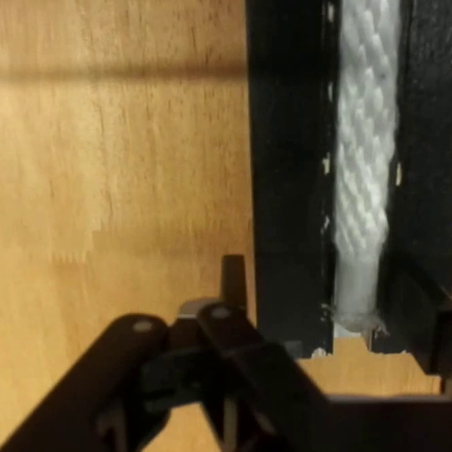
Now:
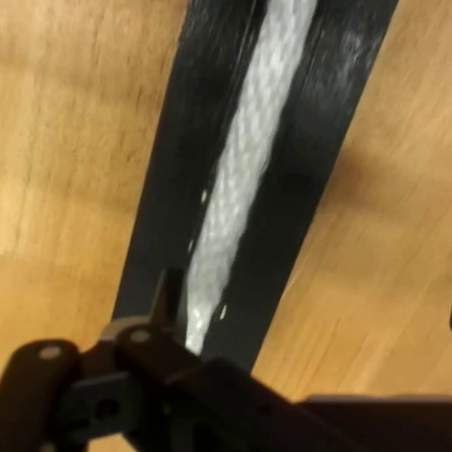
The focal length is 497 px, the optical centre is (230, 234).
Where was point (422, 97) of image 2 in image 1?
out of view
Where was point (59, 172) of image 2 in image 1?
[133, 104]
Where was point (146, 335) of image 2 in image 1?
on the gripper
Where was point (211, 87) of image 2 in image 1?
out of view
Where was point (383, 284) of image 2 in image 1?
out of view
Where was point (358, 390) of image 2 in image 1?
out of view
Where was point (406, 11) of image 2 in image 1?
out of view
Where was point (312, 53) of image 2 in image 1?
out of view
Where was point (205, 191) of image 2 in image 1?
out of view
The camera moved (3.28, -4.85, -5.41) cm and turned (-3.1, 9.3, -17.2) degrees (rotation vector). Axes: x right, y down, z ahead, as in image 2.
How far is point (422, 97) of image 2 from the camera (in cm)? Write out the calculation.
In image 1: out of view, so can't triangulate
Estimated depth ~ 23.2 cm
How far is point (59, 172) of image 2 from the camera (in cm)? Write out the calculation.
In image 1: (133, 104)
Lens distortion: small
Without the rotation = (133, 104) rotated by (3.1, -9.3, 17.2) degrees = (95, 33)
Parallax in y = 33 - 172 = -139 px
Pixels from centre = 33 - 234 = -201 px
Depth = (focal length * move down - pixels from centre * move ahead) / parallax = (497 * (-4.85) - (-201) * (-5.41)) / (-139) = (-2410.45 - 1087.41) / (-139) = -3497.86 / (-139) = 25.2 cm
